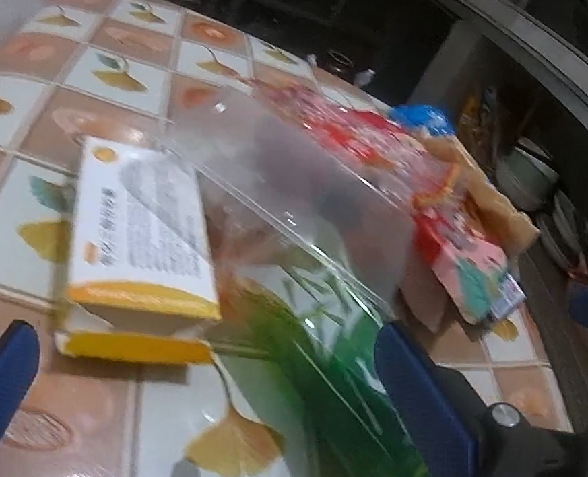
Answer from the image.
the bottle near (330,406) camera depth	7.1 in
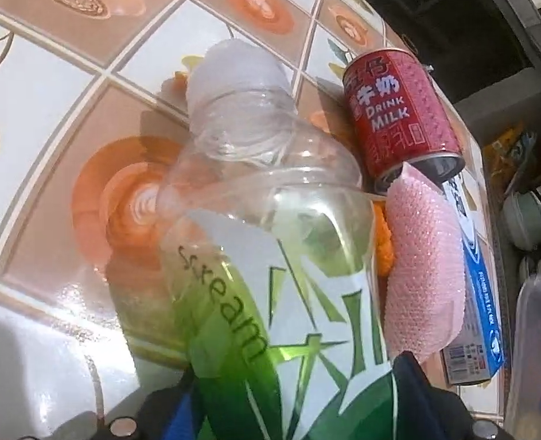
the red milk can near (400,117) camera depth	7.8 in
